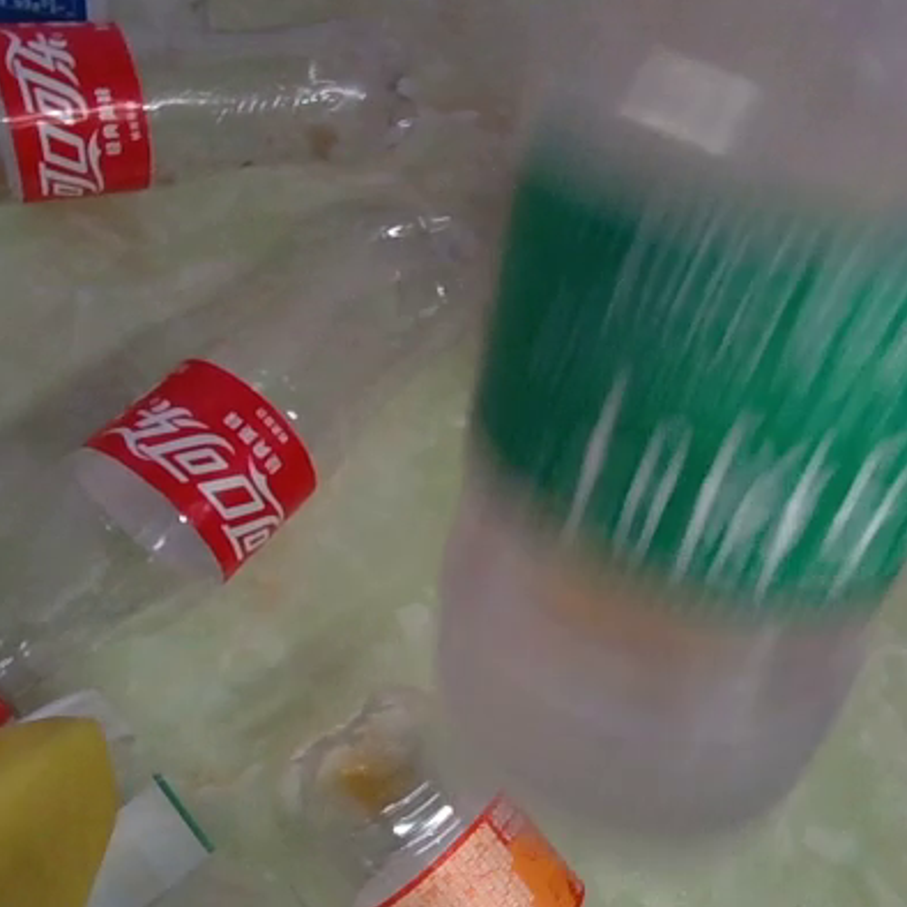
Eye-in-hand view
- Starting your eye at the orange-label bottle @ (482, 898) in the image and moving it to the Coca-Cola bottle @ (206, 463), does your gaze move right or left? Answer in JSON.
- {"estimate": "left"}
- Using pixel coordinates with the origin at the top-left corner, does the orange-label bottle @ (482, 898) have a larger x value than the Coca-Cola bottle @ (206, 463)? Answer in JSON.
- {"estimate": "yes"}
